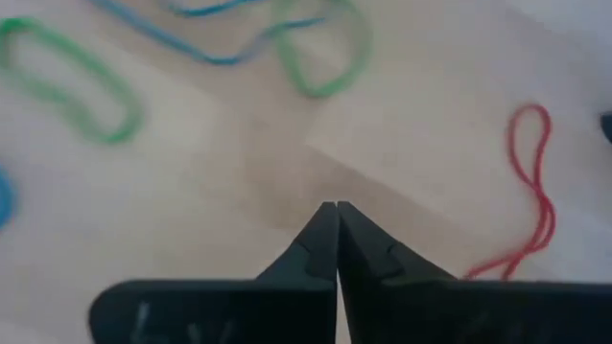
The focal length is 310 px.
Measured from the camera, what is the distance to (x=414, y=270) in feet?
0.208

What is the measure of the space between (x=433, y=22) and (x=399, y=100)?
5.4 cm

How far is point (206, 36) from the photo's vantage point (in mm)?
164

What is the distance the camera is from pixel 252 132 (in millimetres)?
167

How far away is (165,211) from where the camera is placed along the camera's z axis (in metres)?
0.158

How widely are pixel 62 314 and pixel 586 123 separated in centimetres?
32.7

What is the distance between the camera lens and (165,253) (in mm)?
158

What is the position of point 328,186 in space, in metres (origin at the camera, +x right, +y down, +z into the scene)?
(0.013, 0.008, 0.174)

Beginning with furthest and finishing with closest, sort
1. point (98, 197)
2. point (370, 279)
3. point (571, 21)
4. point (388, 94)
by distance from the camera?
point (571, 21)
point (388, 94)
point (98, 197)
point (370, 279)

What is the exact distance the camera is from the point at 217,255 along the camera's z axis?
0.162 m

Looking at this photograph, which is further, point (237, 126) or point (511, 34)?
point (511, 34)

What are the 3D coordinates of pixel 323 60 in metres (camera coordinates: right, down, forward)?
(0.010, -0.063, 0.175)

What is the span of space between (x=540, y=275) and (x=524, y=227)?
0.108 feet

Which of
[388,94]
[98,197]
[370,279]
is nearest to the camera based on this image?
[370,279]

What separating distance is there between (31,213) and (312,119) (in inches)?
5.75

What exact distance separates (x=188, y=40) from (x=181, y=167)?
6.7 cm

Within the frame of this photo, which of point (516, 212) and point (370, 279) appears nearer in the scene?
point (370, 279)

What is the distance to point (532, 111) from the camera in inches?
7.85

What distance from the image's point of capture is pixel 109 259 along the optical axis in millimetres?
153

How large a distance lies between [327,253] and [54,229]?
0.150 meters

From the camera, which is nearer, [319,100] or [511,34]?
[319,100]

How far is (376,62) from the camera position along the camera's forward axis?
181 millimetres

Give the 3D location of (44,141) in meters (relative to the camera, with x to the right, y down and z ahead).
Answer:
(-0.127, -0.015, 0.149)
